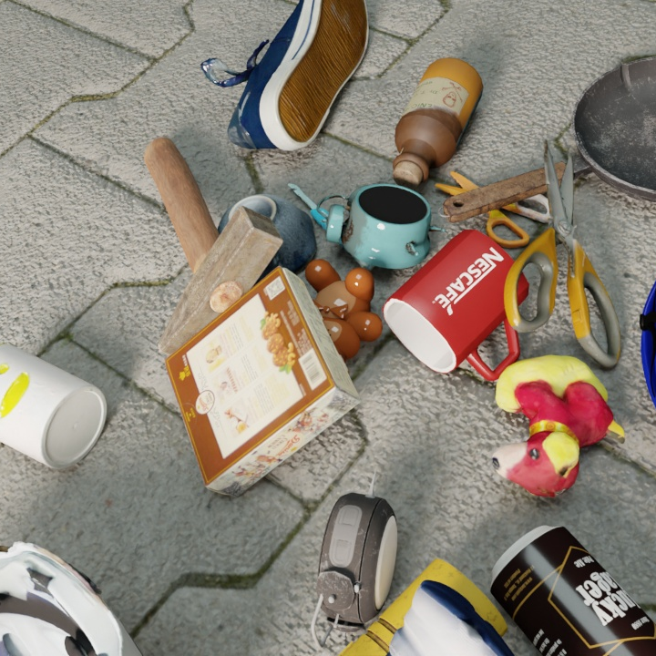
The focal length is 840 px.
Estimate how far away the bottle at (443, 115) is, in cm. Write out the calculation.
Opposite edges: (462, 60), (404, 185)
Actual span parallel to the image plane ≈ 14.5 cm
Span in pixels = √((462 - 404)² + (185 - 60)²) = 138 px
Distance from the camera = focal length · actual span / span in pixels = 840 · 14.5 / 138 = 88.3 cm
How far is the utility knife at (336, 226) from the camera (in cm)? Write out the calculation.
Opposite edges: (288, 184), (373, 267)
Actual span parallel to the image plane ≈ 12.2 cm
Span in pixels = √((373 - 288)² + (267 - 184)²) = 119 px
Distance from the camera = focal length · actual span / span in pixels = 840 · 12.2 / 119 = 86.1 cm
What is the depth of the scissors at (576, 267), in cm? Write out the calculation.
Opposite edges: (545, 140), (608, 368)
Actual span parallel to the image plane ≈ 20.9 cm
Span in pixels = √((608 - 545)² + (368 - 140)²) = 237 px
Distance from the camera = focal length · actual span / span in pixels = 840 · 20.9 / 237 = 74.1 cm
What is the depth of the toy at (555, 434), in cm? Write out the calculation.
Opposite edges: (552, 355), (552, 497)
Actual span parallel to the image plane ≈ 11.4 cm
Span in pixels = 497 - 355 = 142 px
Distance from the camera = focal length · actual span / span in pixels = 840 · 11.4 / 142 = 67.4 cm
